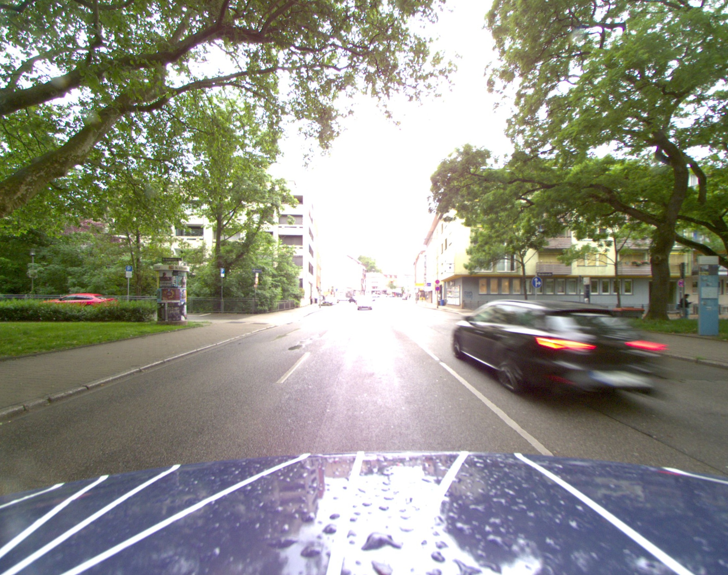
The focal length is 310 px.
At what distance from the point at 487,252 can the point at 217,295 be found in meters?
21.4

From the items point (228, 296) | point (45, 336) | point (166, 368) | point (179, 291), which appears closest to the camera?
point (166, 368)

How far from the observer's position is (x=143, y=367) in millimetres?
7128

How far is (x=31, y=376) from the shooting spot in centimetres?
609

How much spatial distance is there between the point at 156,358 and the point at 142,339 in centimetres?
352

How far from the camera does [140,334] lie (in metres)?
11.2

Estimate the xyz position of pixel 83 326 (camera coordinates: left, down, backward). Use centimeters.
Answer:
(1235, 174, -1338)

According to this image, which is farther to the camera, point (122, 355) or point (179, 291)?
point (179, 291)

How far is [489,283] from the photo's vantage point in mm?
34821

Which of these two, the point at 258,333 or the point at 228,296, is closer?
the point at 258,333

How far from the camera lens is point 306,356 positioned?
852cm

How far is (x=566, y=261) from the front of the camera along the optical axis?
34204 millimetres

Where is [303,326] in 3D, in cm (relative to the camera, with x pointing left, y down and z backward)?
(333, 221, -1704)

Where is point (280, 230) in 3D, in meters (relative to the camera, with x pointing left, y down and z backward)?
(12.45, -8.50, -46.06)

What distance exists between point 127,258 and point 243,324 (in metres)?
22.1

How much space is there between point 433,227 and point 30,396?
205 ft

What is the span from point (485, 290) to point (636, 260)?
16028mm

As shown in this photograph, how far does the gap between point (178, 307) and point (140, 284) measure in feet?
54.7

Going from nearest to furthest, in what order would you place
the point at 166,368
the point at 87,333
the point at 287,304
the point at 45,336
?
the point at 166,368 → the point at 45,336 → the point at 87,333 → the point at 287,304

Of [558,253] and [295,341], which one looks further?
[558,253]

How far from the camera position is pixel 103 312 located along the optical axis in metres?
16.0

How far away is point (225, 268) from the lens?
2527cm

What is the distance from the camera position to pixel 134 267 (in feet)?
85.3
